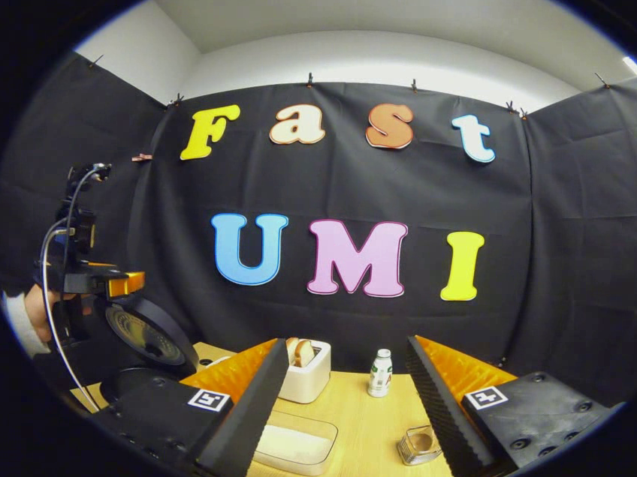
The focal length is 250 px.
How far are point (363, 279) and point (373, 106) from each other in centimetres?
86.5

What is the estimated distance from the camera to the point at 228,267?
3.047 ft

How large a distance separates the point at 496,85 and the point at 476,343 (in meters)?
1.713

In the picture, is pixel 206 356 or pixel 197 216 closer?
pixel 206 356

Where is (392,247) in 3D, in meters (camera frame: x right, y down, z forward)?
(0.273, 0.037, 0.867)

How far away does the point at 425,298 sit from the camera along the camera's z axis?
32.79 inches

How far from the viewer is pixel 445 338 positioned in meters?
0.805

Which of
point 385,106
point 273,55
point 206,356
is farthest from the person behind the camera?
point 273,55

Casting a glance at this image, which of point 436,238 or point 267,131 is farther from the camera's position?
point 267,131

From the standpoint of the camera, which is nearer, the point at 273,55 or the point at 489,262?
the point at 489,262

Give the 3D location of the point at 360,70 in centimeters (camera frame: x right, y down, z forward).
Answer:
(20.4, -108.8, 104.5)

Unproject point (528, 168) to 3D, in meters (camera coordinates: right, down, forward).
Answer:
(1.025, -0.397, 0.811)

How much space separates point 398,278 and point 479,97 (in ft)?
4.063

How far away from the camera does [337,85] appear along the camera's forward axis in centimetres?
95.7

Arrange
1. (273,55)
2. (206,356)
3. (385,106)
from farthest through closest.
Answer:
1. (273,55)
2. (385,106)
3. (206,356)

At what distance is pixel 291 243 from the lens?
0.912 meters

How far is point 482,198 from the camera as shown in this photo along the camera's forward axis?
0.836 m

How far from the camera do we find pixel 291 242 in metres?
0.913

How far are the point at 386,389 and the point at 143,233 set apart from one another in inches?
47.51

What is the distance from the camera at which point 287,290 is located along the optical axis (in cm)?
90.3

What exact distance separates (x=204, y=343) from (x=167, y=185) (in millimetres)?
821

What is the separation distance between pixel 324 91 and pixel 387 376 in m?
1.319

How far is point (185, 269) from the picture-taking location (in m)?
0.918
